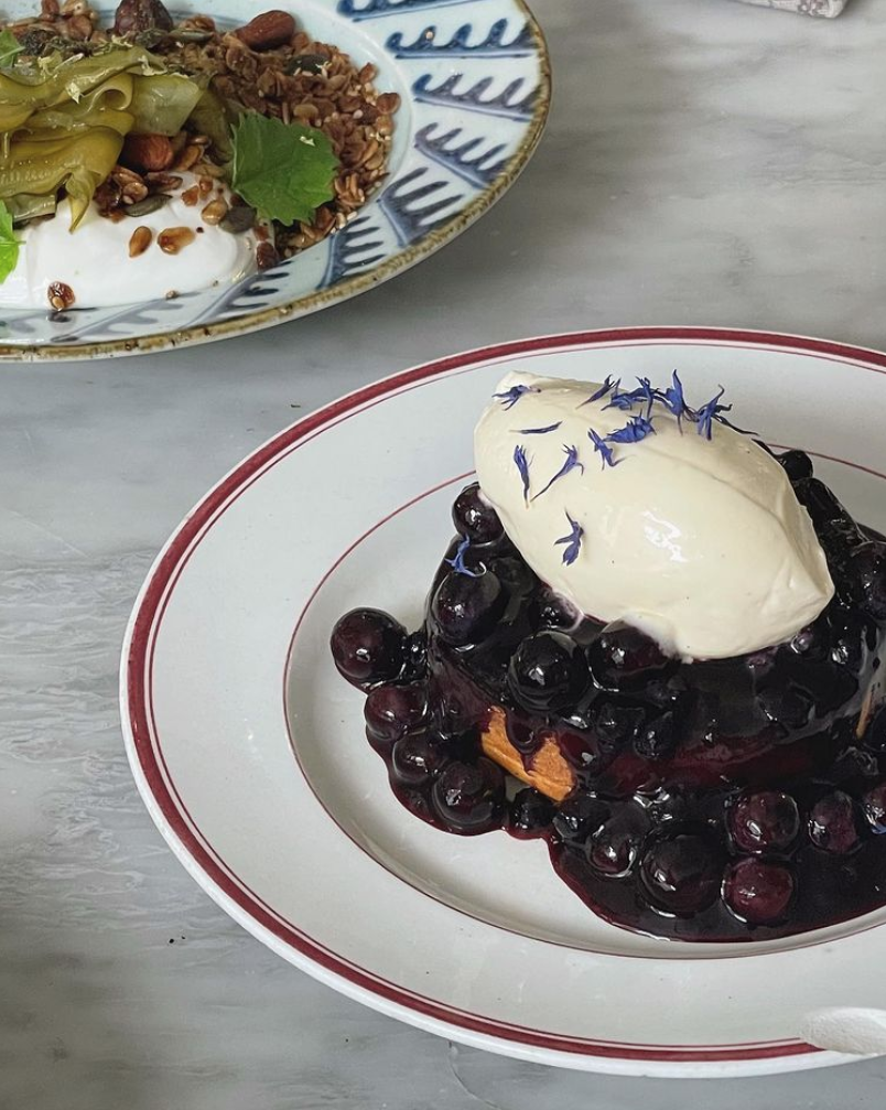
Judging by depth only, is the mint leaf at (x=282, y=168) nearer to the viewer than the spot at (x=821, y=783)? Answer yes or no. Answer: No
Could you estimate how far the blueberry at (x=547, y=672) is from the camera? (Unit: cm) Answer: 33.8 centimeters
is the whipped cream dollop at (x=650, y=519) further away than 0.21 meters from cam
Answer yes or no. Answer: Yes
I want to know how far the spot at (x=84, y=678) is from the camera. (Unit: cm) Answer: 39.6 centimeters
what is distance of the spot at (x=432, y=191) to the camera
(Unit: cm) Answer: 47.1 centimeters
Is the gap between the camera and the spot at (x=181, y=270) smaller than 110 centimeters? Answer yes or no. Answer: Yes
